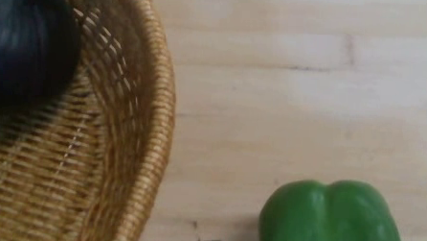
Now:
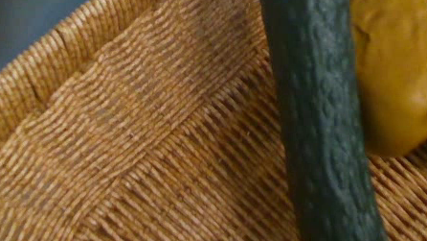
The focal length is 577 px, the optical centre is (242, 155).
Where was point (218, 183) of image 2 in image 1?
out of view
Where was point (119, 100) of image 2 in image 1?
out of view
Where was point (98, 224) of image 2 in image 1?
out of view
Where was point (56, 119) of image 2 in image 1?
out of view
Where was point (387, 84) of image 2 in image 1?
out of view
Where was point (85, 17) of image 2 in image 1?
out of view
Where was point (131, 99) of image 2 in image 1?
out of view
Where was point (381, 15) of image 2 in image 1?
out of view
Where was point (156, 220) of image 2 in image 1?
out of view
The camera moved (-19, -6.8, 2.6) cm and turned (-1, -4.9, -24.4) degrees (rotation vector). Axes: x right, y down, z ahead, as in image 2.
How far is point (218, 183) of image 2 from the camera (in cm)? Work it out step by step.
In image 1: out of view, so can't triangulate
Depth by eye: about 28.7 cm
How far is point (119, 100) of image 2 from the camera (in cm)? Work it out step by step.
In image 1: out of view, so can't triangulate
Depth by eye: about 27.2 cm
